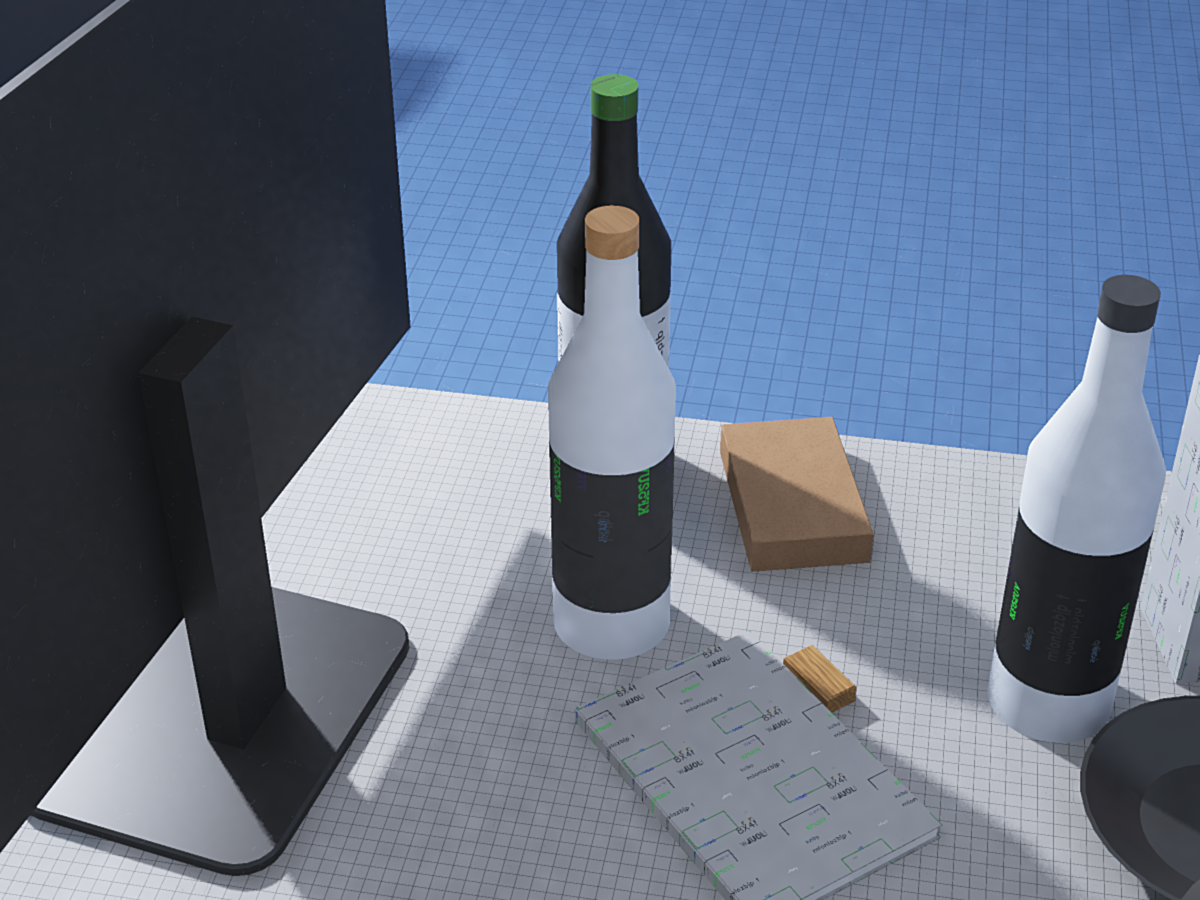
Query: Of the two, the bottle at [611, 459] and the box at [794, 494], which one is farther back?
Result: box
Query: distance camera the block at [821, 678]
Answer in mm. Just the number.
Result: 1167
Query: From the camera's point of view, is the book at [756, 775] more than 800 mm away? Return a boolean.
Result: true
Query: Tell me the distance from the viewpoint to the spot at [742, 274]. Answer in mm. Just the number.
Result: 2975
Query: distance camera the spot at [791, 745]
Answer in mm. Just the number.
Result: 1127
